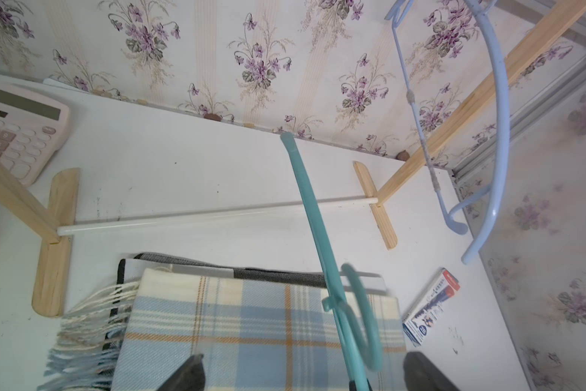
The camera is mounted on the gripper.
The remaining forward travel before the fingers are even with the checkered cloth seen at (261, 328) is 21.1 centimeters.
In the left-right direction, the checkered cloth seen at (261, 328) is displaced from the claw by 7.1 centimeters left.
